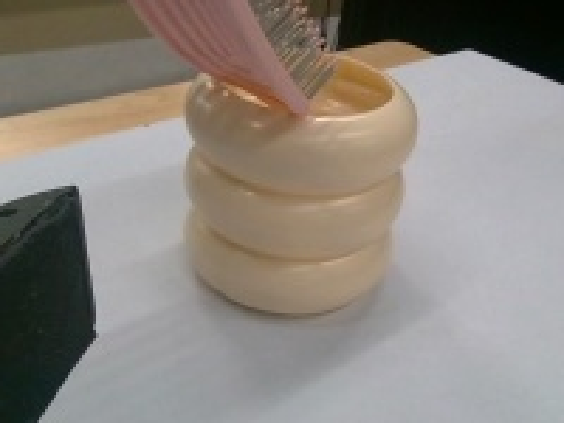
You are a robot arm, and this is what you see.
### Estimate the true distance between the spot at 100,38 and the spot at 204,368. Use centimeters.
About 152.9 cm

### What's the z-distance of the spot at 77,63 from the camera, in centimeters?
About 234.8 cm

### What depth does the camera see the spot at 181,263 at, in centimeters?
About 31.7 cm

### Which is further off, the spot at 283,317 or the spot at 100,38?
The spot at 100,38

